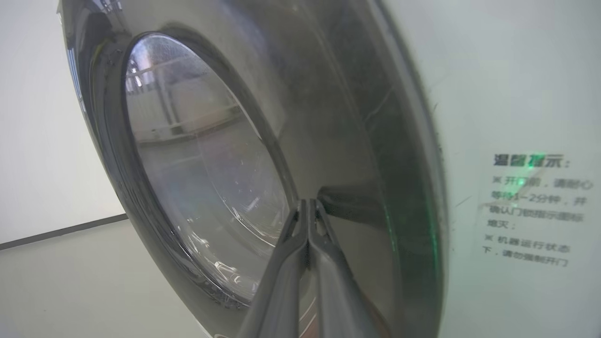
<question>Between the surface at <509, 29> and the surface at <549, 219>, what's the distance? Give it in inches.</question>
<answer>Straight line: 2 inches.</answer>
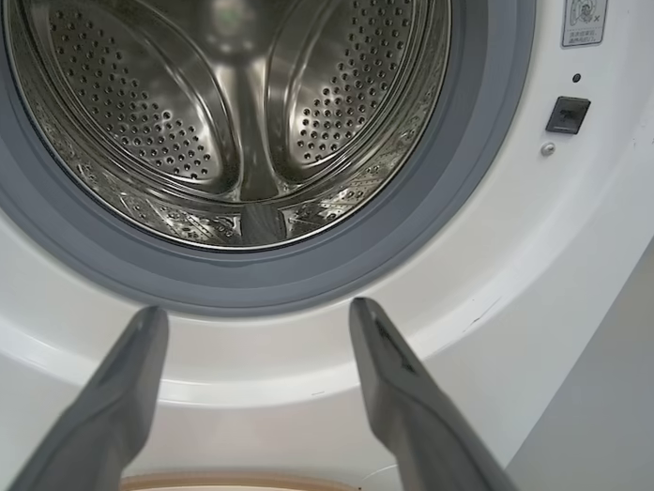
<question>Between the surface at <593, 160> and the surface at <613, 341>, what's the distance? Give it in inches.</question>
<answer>Straight line: 27 inches.</answer>
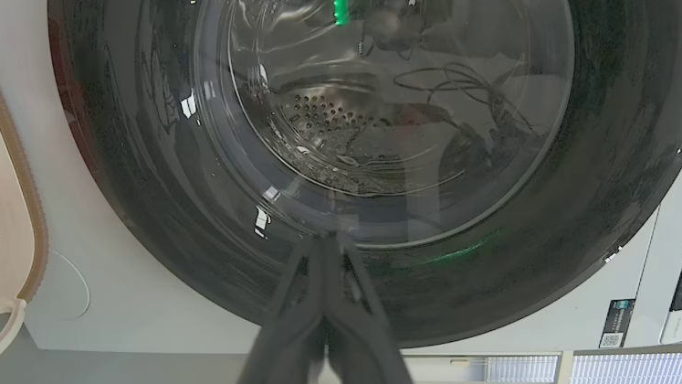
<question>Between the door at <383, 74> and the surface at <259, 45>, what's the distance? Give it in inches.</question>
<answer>Straight line: 4 inches.</answer>
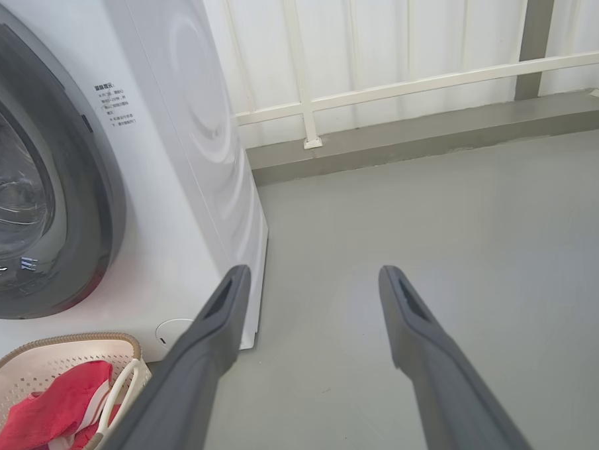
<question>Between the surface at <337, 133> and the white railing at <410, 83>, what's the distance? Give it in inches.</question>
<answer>Straight line: 13 inches.</answer>
